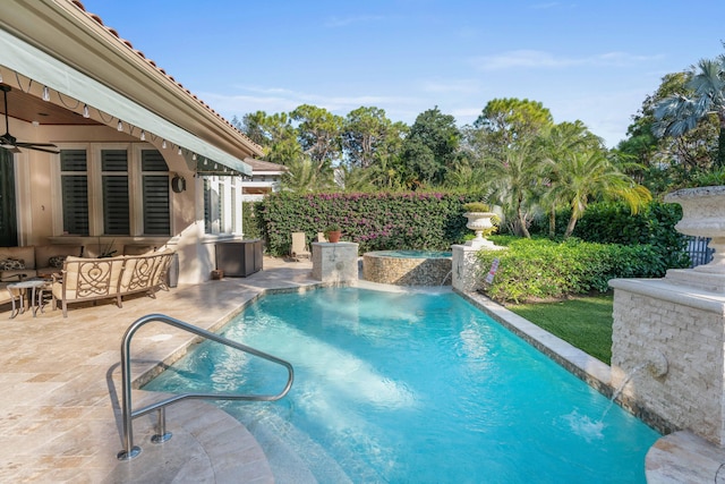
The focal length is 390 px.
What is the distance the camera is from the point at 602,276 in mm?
10289

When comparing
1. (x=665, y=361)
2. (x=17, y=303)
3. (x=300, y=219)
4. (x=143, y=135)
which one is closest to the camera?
(x=665, y=361)

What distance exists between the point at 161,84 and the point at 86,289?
4.23 metres

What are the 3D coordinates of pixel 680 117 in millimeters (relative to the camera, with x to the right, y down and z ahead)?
(21172, -8303, 25953)

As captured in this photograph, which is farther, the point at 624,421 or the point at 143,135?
the point at 143,135

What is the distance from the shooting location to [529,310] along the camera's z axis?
8805mm

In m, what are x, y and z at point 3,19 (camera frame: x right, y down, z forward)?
(-4.00, -2.48, 4.34)

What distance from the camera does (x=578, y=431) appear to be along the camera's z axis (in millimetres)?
4367

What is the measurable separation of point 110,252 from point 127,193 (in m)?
1.88

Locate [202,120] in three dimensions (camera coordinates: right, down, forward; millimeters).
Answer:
(-3987, -3015, 9688)

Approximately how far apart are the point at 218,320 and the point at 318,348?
83.2 inches

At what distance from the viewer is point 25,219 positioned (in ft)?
34.7

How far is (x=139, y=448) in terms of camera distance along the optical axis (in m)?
3.25

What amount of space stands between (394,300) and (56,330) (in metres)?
7.51

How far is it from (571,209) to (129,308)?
1481 cm

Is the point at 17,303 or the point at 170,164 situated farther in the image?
the point at 170,164

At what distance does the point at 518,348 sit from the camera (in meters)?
6.77

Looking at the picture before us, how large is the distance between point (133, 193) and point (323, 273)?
240 inches

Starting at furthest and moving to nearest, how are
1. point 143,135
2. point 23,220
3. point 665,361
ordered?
point 23,220 > point 143,135 > point 665,361

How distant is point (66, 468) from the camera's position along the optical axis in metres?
2.96

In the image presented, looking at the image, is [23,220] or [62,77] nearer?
[62,77]

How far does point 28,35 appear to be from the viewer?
4742mm

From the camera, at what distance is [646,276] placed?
10.7 metres
